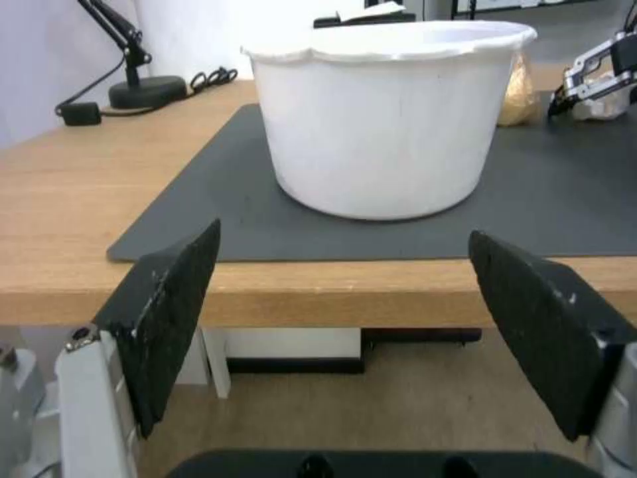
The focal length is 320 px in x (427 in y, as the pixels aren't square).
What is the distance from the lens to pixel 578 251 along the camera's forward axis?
0.217m

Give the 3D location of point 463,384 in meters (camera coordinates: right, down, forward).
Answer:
(0.485, 0.364, 1.073)

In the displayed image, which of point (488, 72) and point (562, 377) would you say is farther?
point (488, 72)

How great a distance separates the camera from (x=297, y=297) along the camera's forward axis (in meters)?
0.218

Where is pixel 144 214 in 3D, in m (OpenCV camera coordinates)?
(-0.155, -0.017, 0.287)

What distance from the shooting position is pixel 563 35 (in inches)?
106.76

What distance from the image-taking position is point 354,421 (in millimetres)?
1011

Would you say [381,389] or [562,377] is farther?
[381,389]

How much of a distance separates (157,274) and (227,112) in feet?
1.625

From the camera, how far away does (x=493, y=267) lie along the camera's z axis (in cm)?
11.1

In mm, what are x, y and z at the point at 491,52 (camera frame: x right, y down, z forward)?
(110, -89, 204)

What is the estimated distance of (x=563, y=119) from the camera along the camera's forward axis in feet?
1.374

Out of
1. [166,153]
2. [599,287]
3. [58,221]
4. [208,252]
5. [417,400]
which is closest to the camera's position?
[208,252]

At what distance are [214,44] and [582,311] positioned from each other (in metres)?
0.847

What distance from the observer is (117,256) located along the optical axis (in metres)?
0.241

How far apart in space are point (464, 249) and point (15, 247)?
35.4 centimetres

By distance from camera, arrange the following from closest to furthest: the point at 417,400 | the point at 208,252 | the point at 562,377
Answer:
the point at 562,377 → the point at 208,252 → the point at 417,400

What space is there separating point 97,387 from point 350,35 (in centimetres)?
37.5

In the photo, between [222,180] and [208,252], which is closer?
[208,252]

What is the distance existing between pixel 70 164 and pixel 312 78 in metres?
0.363

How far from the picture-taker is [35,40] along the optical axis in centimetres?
74.7

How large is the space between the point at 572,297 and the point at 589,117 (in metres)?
0.435

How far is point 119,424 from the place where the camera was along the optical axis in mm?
63
